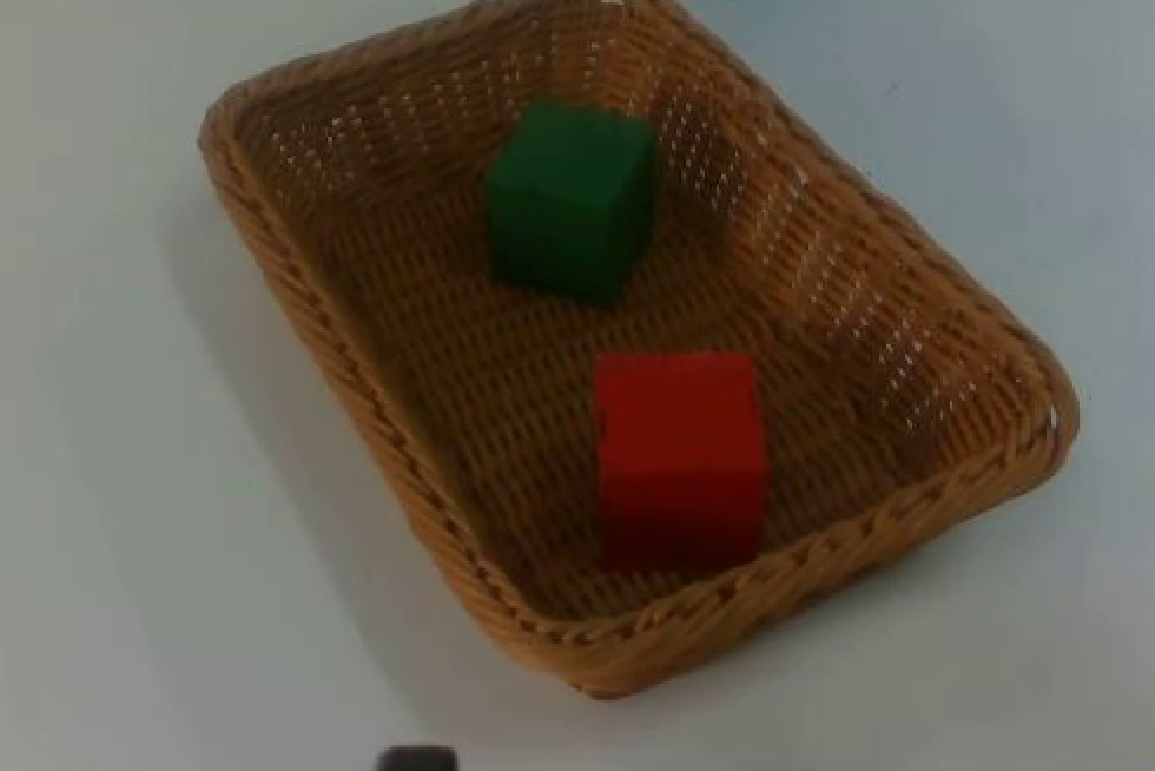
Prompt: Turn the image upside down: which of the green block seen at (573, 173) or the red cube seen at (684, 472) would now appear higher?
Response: the red cube

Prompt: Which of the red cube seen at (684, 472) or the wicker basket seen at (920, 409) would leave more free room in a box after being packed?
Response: the red cube

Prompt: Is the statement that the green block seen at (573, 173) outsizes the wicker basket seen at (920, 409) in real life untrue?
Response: yes

